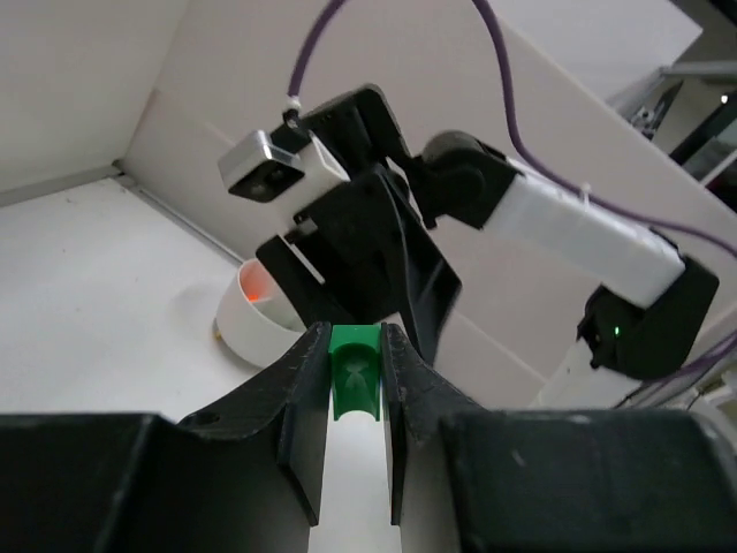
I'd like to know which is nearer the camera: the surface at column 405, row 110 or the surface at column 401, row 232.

surface at column 401, row 232

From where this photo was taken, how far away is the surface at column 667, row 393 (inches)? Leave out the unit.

28.0

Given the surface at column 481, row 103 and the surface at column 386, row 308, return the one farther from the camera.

surface at column 481, row 103

